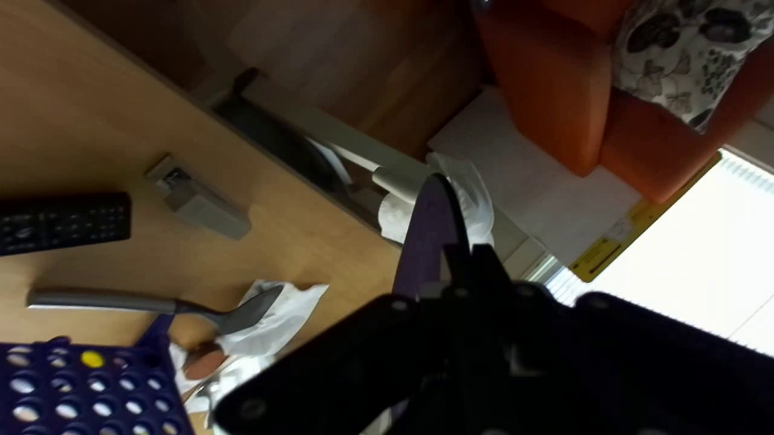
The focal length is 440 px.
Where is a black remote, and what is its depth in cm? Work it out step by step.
Pixel: (55, 222)
Endpoints: (62, 196), (66, 247)
Apparent size = √((66 − 62)² + (247 − 196)²) = 51 px
Actual size ≈ 5.4 cm
Distance from the camera = focal length × actual size / apparent size = 440 × 5.4 / 51 = 46.6 cm
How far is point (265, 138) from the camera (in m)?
0.866
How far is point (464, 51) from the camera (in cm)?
174.0
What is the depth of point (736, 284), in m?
1.378
